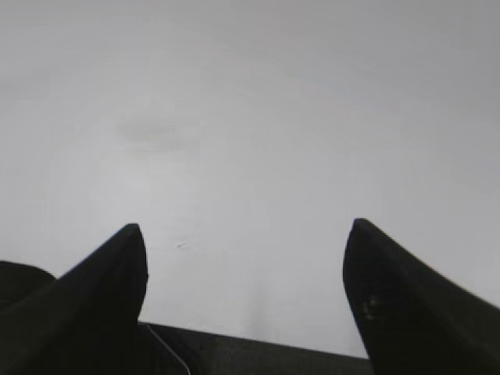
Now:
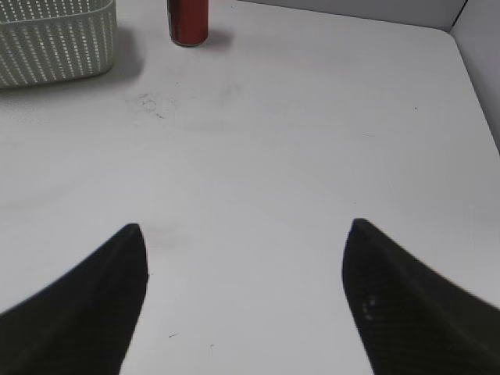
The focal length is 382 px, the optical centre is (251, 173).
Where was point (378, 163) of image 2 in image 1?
[427, 46]
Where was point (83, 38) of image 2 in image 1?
out of view
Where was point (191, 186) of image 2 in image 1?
[195, 77]
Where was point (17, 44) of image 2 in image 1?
out of view
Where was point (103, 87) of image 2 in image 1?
out of view
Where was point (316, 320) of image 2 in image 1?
[335, 237]
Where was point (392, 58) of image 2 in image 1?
out of view
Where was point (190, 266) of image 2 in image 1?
[197, 176]
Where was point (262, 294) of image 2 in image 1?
[277, 208]
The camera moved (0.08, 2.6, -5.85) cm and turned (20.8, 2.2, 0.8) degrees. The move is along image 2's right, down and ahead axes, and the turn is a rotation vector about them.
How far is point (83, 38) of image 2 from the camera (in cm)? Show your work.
Same point in image 1: out of view, so can't triangulate
Depth: about 42.9 cm
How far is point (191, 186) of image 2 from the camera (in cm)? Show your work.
Same point in image 1: (195, 77)
Lens distortion: small
Without the rotation = (195, 77) rotated by (-20.8, -2.2, -0.8) degrees = (181, 219)
Disparity in y = 219 - 186 = 33 px
Pixels from centre = 219 - 173 = 46 px
Depth = (focal length * move down - pixels from centre * move ahead) / disparity = (382 * 2.6 - 46 * (-5.85)) / 33 = (993.2 - (-269.1)) / 33 = 1262.3 / 33 = 38.3 cm
